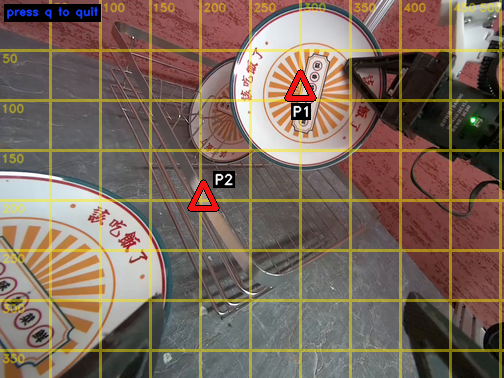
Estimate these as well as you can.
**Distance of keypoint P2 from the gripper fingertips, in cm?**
Close to 13.6 cm.

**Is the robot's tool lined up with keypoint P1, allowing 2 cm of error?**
No.

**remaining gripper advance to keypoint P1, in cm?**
24.2 cm from the fingertips.

